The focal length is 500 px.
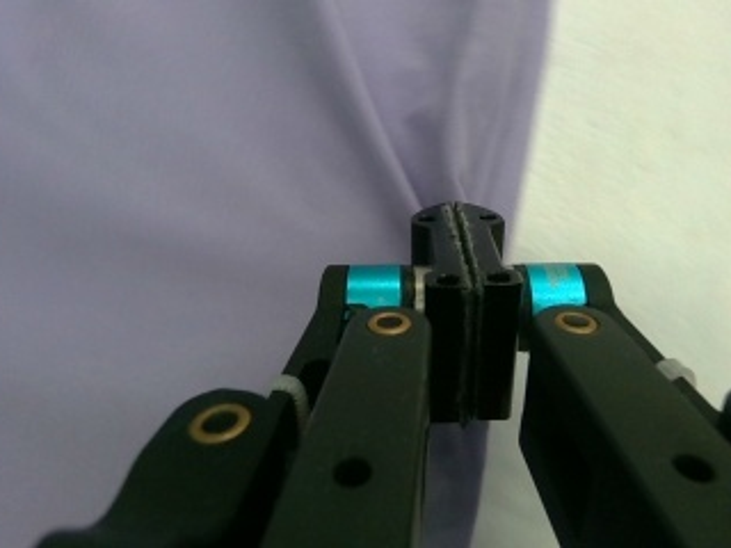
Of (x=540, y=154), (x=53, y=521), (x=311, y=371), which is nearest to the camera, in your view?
(x=311, y=371)

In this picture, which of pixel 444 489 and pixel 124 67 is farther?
pixel 124 67

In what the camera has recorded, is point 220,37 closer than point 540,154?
No

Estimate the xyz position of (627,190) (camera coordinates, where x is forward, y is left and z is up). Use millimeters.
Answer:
(117, -65, 21)

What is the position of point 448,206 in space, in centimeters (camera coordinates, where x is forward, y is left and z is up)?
(10.6, -1.8, 1.4)

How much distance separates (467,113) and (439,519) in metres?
0.10

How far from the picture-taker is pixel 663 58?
134mm

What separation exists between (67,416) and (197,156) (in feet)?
0.23

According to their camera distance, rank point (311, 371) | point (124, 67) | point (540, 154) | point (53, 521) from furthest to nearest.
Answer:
1. point (124, 67)
2. point (540, 154)
3. point (53, 521)
4. point (311, 371)

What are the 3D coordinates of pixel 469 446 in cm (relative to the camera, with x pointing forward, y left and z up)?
(8.8, -1.9, -3.1)

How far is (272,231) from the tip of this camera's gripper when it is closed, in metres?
0.05

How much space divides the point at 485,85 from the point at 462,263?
7.3cm

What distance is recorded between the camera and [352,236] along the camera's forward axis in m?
0.11

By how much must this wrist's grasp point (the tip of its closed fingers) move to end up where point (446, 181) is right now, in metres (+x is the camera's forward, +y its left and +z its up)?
(0.007, 0.000, 0.029)

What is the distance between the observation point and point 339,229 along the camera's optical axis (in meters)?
0.12

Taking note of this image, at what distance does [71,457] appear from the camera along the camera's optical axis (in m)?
0.11

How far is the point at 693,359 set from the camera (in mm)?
98

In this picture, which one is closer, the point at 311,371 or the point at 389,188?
the point at 311,371

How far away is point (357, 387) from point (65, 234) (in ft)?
0.34

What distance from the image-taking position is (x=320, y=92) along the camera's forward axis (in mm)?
143

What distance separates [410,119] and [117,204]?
7.9 cm

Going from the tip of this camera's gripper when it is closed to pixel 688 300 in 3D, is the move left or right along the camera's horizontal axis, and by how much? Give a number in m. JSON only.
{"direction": "right", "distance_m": 0.052}

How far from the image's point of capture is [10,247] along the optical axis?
0.434 ft

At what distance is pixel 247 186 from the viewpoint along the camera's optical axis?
0.13m

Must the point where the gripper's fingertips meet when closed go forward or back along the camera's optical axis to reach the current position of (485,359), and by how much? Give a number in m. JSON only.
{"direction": "back", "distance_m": 0.028}

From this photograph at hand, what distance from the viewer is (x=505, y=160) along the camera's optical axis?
12.5 cm
